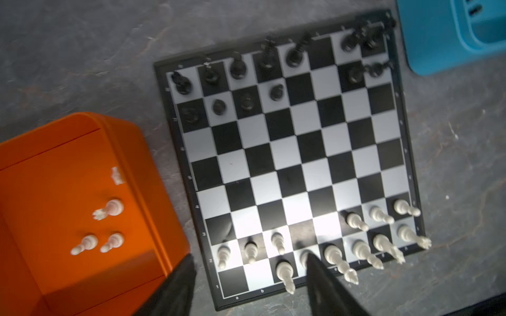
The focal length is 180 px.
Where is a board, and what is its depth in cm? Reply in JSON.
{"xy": [301, 153], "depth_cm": 21.0}
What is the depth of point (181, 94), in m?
0.196
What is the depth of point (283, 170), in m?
0.210
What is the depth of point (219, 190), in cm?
20.8
